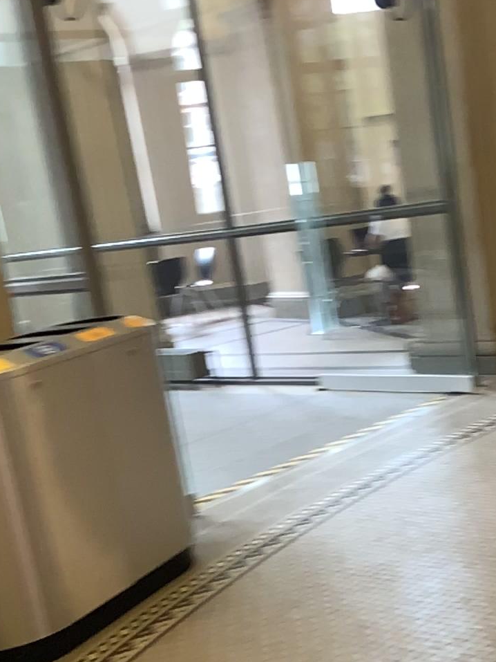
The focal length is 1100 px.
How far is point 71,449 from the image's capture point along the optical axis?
3.88 meters

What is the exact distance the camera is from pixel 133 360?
412 centimetres

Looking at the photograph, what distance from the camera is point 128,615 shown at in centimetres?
391

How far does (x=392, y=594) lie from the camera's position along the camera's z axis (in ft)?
12.1

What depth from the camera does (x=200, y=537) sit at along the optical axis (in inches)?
184
